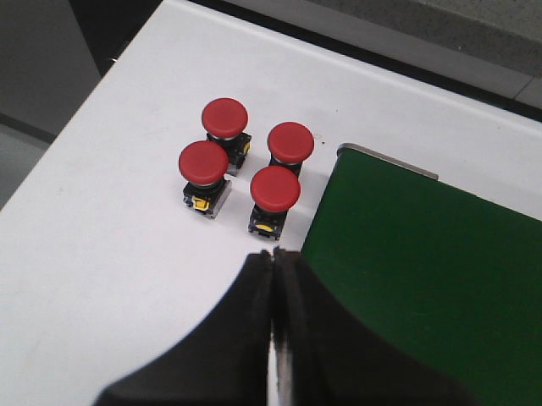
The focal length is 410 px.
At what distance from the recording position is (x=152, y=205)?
379 millimetres

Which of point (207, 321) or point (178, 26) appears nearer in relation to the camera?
point (207, 321)

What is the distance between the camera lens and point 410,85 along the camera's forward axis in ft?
1.521

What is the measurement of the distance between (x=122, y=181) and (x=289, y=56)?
229 millimetres

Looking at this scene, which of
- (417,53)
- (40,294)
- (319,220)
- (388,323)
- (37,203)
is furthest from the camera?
(417,53)

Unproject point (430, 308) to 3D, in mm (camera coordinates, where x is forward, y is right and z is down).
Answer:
(289, 110, 86)

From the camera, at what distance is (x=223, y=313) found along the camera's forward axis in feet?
0.278

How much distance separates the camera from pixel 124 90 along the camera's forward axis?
0.433 m

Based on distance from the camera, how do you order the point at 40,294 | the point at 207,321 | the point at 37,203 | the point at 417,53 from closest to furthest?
the point at 207,321 < the point at 40,294 < the point at 37,203 < the point at 417,53

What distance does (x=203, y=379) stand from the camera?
60mm

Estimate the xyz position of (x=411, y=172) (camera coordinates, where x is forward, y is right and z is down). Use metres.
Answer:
(0.334, 0.112, -0.010)

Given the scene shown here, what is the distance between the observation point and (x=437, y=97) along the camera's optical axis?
45.9 centimetres

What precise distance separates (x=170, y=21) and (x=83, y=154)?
18.9 cm

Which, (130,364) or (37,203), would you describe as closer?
(130,364)

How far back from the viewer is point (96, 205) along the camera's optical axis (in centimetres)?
37.6

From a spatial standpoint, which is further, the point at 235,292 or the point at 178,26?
the point at 178,26

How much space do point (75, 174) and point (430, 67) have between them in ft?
1.262

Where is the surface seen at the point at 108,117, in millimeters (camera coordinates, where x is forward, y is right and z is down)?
(418, -163, -67)

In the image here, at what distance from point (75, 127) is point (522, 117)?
1.534 ft

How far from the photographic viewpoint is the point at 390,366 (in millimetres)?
64

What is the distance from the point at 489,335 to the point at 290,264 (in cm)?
23.9

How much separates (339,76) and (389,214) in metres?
0.204

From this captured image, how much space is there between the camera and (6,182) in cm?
117.7
